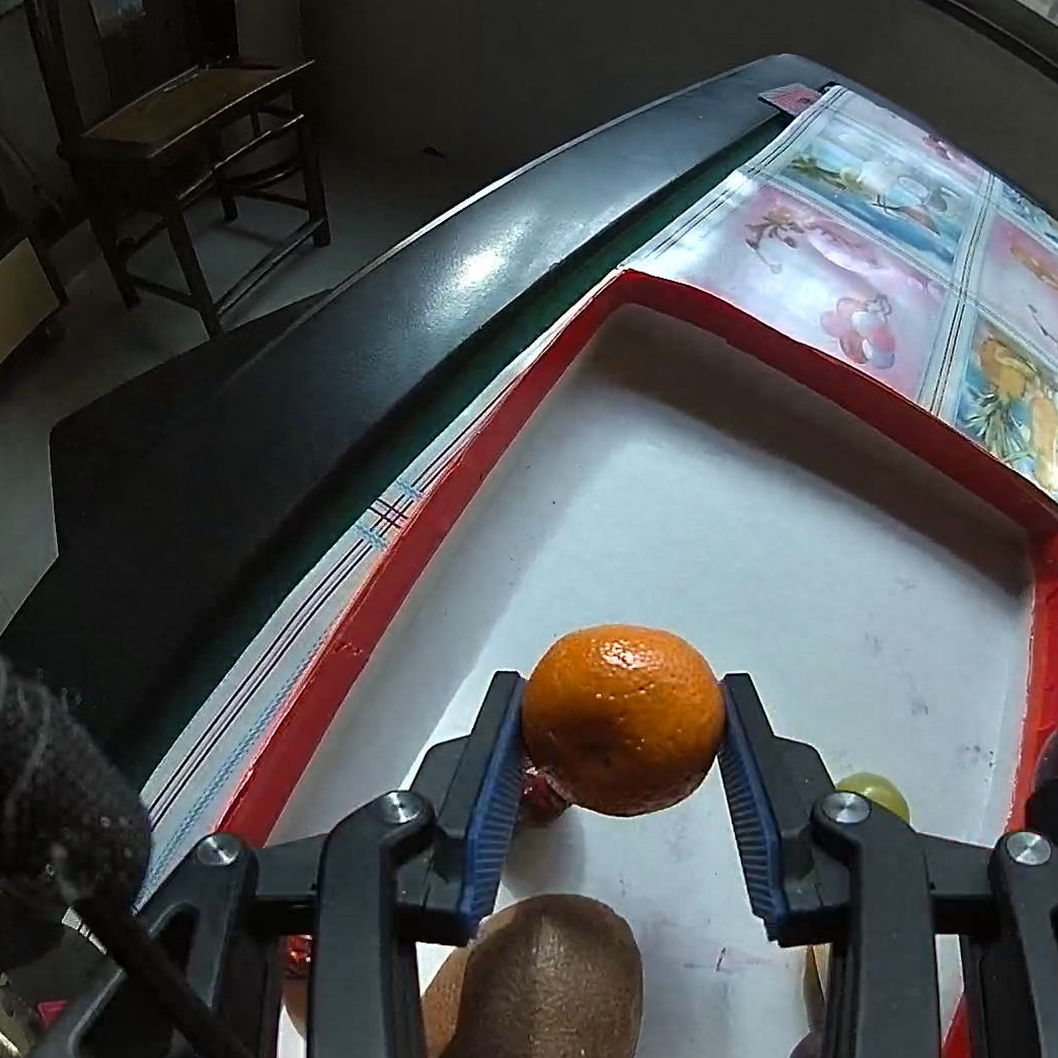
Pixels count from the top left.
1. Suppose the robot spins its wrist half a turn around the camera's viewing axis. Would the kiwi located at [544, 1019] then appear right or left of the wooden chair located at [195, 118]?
left
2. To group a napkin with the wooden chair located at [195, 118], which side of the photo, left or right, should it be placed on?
left
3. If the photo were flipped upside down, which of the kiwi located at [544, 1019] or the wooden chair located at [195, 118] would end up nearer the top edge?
the kiwi
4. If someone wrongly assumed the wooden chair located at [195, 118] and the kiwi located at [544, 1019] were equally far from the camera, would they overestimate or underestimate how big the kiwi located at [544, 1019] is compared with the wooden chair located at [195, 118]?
overestimate
